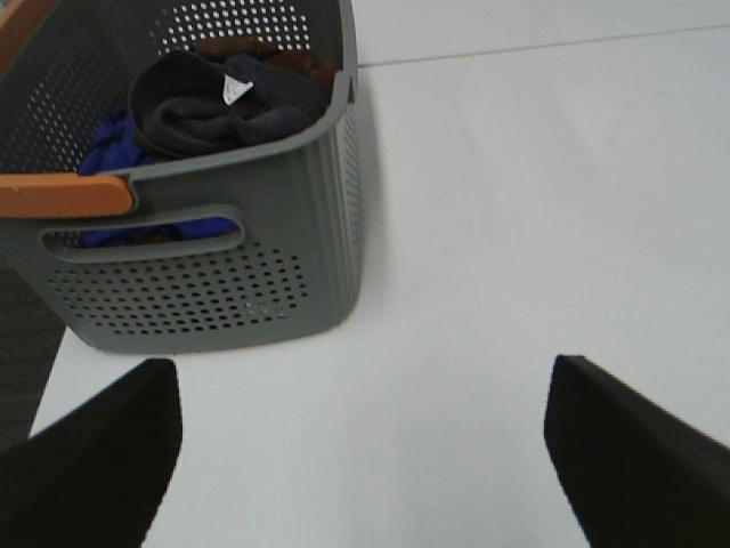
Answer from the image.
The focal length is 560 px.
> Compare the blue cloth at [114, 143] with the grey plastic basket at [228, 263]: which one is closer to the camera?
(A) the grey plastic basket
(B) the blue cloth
(A)
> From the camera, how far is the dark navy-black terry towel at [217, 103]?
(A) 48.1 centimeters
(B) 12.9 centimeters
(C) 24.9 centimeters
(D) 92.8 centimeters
(A)
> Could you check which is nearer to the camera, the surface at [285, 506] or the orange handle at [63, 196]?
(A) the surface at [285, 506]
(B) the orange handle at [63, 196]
(B)
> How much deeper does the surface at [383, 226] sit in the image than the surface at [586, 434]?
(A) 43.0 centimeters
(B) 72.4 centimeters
(A)
